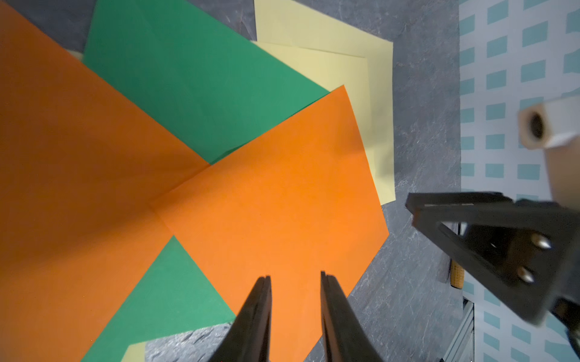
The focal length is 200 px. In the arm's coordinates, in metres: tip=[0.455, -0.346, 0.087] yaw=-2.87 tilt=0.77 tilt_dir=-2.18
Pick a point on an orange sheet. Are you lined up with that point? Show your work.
Orange sheet: at (278, 213)
Spot straight below the gripper: (238, 248)
Error right in the image ~ 0.036 m
Error up in the image ~ 0.021 m
Image right, in the arm's axes = (cos(yaw), sin(yaw)) = (cos(-2.87), sin(-2.87)) = (-0.963, -0.268)
Image up, in the arm's axes = (-sin(yaw), cos(yaw)) = (0.268, -0.963)
Move = error right * image right + error up * image up = 0.036 * (-0.963, -0.268) + 0.021 * (0.268, -0.963) = (-0.029, -0.030) m
Goal = tip + move = (0.455, -0.346) + (-0.029, -0.030) = (0.426, -0.376) m
Length of the move = sqrt((-0.029)**2 + (-0.030)**2) = 0.042 m
Lined up (within 0.02 m)? 0.042 >= 0.02, so no
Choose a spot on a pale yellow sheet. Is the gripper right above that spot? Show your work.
Pale yellow sheet: at (288, 24)
Spot straight below the gripper: (238, 248)
Error right in the image ~ 0.041 m
Error up in the image ~ 0.167 m
Image right, in the arm's axes = (cos(yaw), sin(yaw)) = (cos(-2.87), sin(-2.87)) = (-0.963, -0.268)
Image up, in the arm's axes = (-sin(yaw), cos(yaw)) = (0.268, -0.963)
Move = error right * image right + error up * image up = 0.041 * (-0.963, -0.268) + 0.167 * (0.268, -0.963) = (0.005, -0.172) m
Goal = tip + move = (0.455, -0.346) + (0.005, -0.172) = (0.460, -0.518) m
Length of the move = sqrt(0.005**2 + (-0.172)**2) = 0.172 m
Lined up (within 0.02 m)? 0.172 >= 0.02, so no
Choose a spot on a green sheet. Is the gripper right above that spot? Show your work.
Green sheet: at (210, 86)
Spot straight below the gripper: (238, 248)
Error right in the image ~ -0.019 m
Error up in the image ~ 0.106 m
Image right, in the arm's axes = (cos(yaw), sin(yaw)) = (cos(-2.87), sin(-2.87)) = (-0.963, -0.268)
Image up, in the arm's axes = (-sin(yaw), cos(yaw)) = (0.268, -0.963)
Move = error right * image right + error up * image up = -0.019 * (-0.963, -0.268) + 0.106 * (0.268, -0.963) = (0.047, -0.097) m
Goal = tip + move = (0.455, -0.346) + (0.047, -0.097) = (0.502, -0.443) m
Length of the move = sqrt(0.047**2 + (-0.097)**2) = 0.108 m
Lined up (within 0.02 m)? 0.108 >= 0.02, so no
